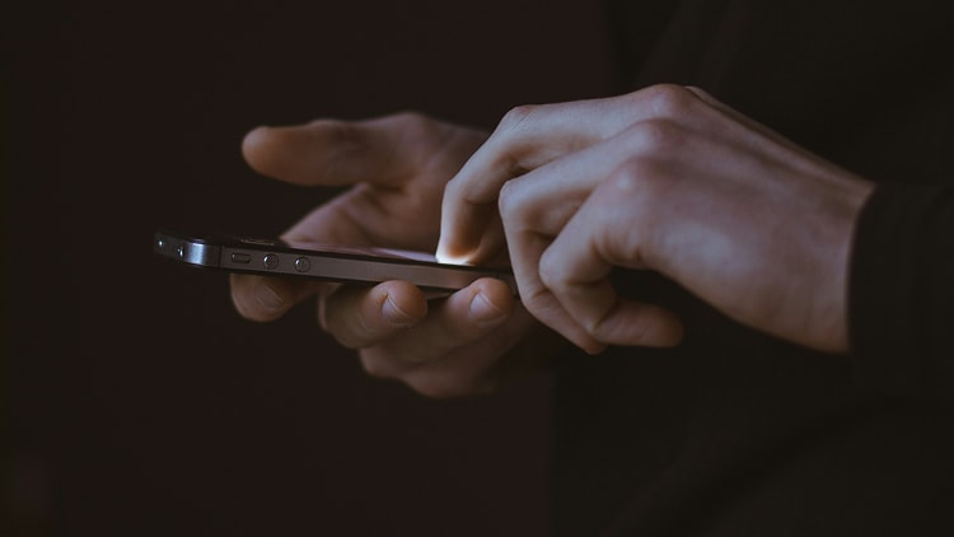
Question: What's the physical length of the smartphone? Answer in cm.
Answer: 12.5

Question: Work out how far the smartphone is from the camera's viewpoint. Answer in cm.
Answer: 52.1

